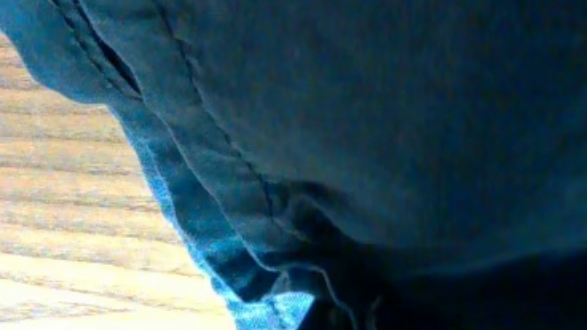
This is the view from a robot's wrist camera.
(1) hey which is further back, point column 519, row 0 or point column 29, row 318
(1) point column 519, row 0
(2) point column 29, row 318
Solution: 2
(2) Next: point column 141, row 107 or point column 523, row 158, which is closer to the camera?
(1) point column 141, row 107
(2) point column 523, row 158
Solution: 2
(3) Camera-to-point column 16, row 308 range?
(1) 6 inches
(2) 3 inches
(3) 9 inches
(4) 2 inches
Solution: 1
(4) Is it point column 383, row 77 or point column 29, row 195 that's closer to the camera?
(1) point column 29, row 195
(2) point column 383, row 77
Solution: 2
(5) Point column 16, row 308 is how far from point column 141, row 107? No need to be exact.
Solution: 3 inches.
